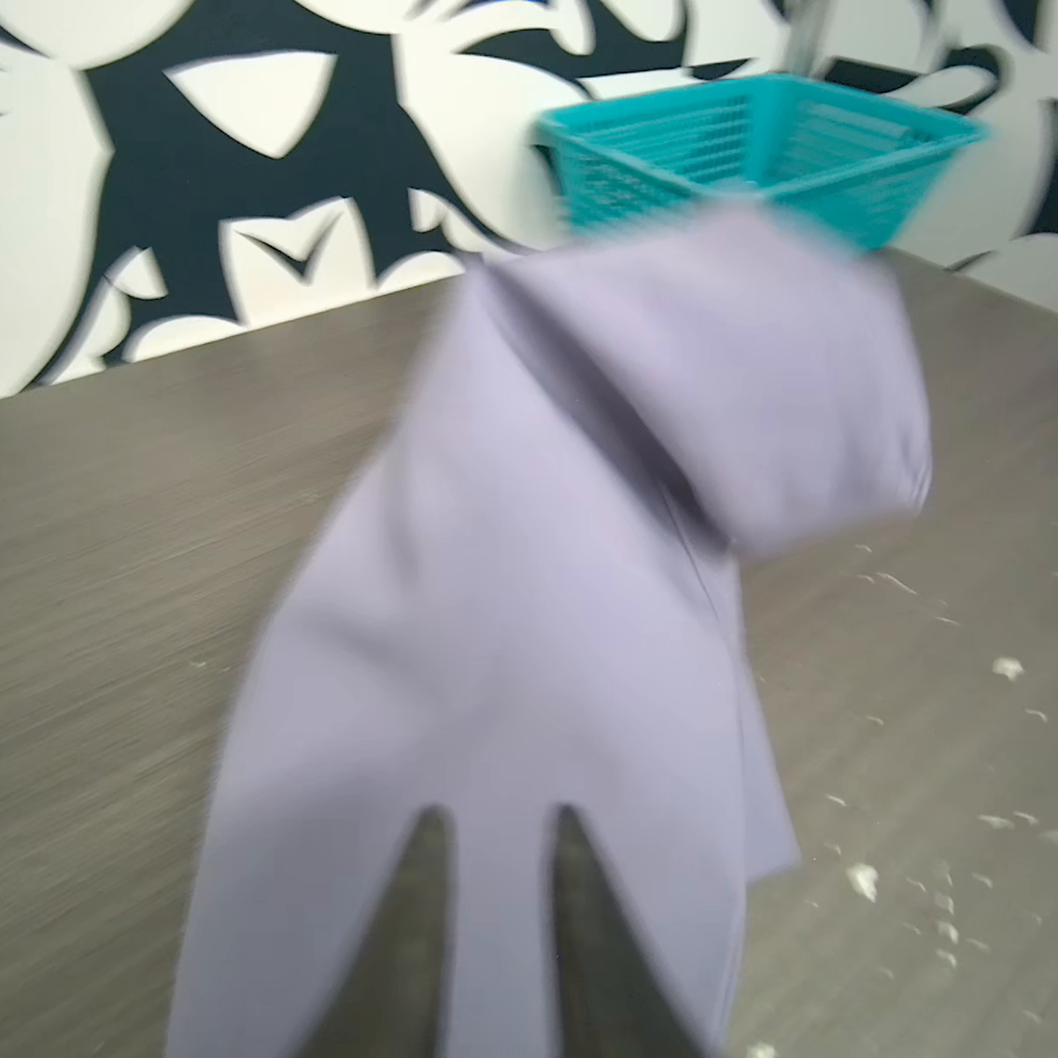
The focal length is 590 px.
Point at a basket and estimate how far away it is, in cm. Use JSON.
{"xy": [833, 145], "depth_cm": 65.4}
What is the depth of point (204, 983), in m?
0.20
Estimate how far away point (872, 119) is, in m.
0.61
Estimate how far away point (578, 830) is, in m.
0.09
